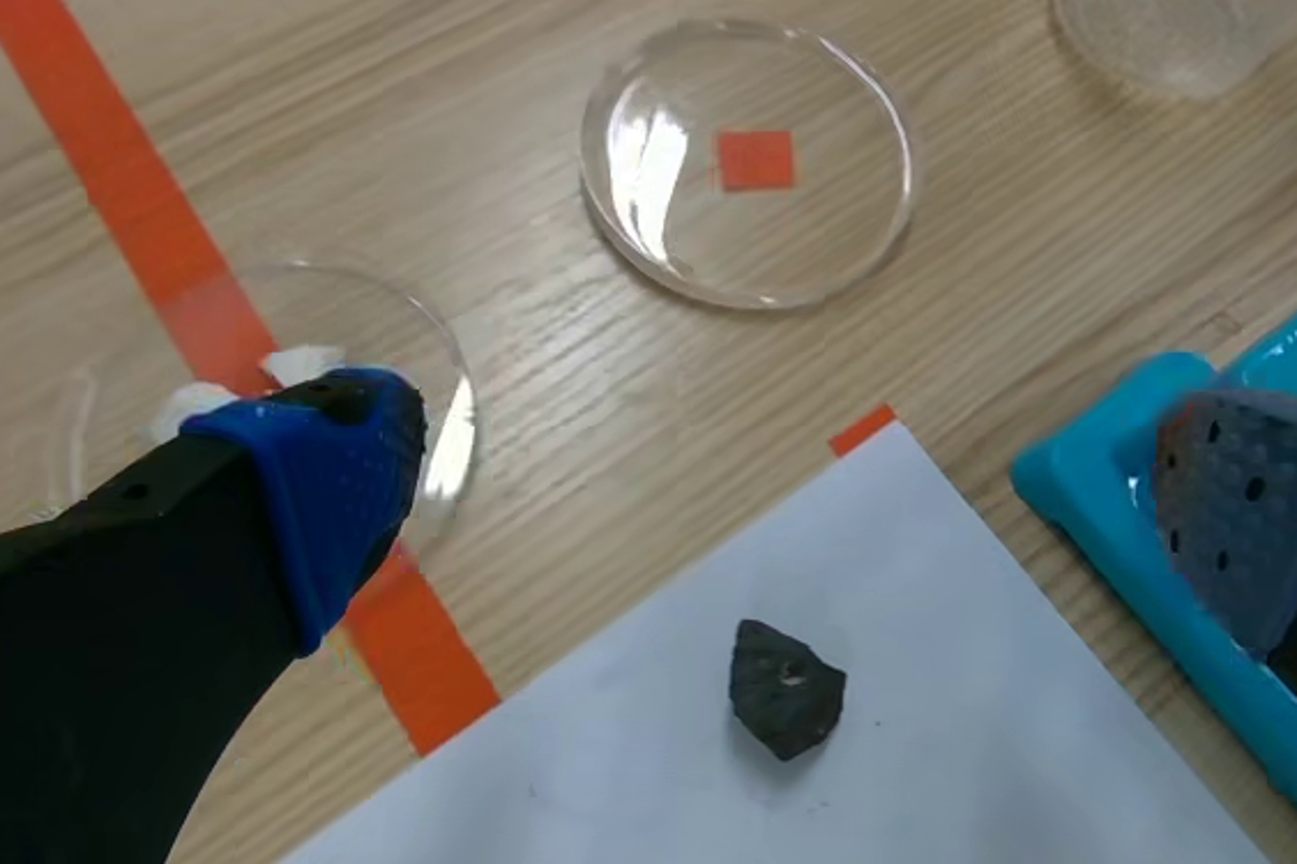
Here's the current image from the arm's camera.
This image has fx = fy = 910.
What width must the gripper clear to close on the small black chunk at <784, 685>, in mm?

That'd be about 26 mm.

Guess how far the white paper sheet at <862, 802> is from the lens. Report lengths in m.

0.192 m from the camera.

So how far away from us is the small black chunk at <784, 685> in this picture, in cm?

It's roughly 18.3 cm from the lens.

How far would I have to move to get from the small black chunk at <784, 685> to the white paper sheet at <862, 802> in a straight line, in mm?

Straight line: 35 mm.

